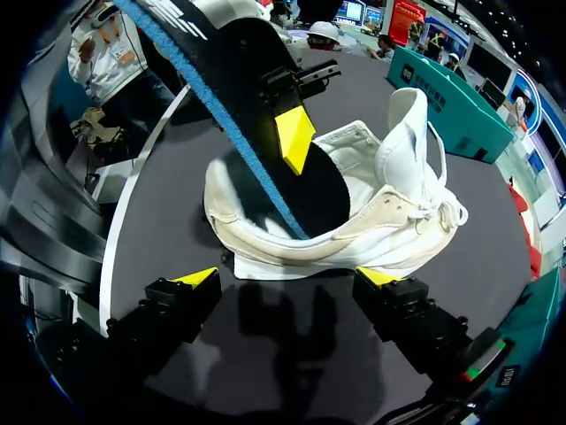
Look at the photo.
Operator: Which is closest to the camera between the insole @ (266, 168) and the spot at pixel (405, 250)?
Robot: Closer: the insole @ (266, 168)
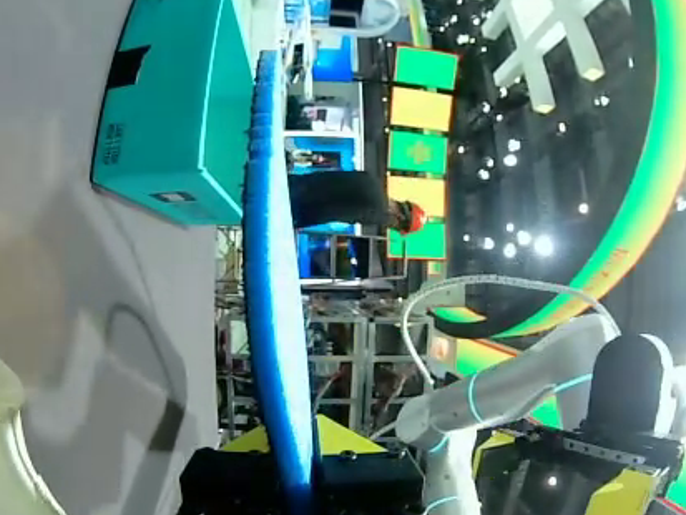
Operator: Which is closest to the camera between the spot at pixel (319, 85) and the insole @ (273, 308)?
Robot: Closer: the insole @ (273, 308)
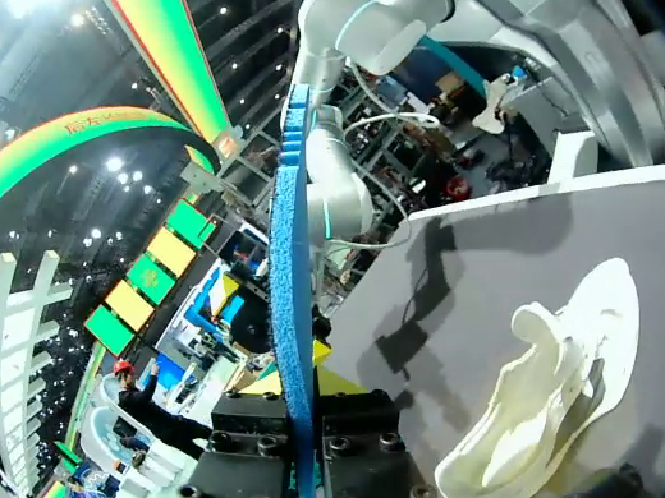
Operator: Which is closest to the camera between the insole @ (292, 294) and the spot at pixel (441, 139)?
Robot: Closer: the insole @ (292, 294)
